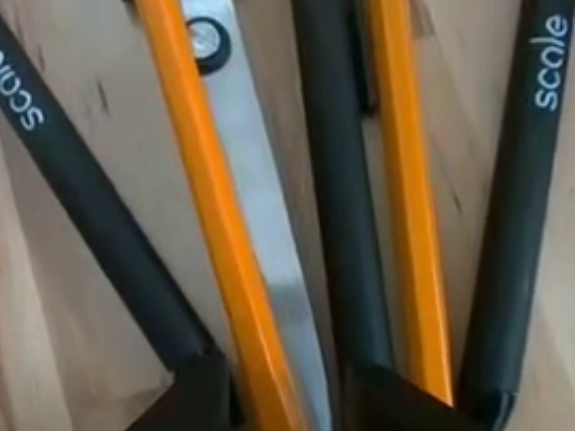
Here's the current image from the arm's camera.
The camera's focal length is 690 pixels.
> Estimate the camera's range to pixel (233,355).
4.8 in
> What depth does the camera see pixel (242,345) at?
4.4 in
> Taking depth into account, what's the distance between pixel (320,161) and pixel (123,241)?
1.5 in
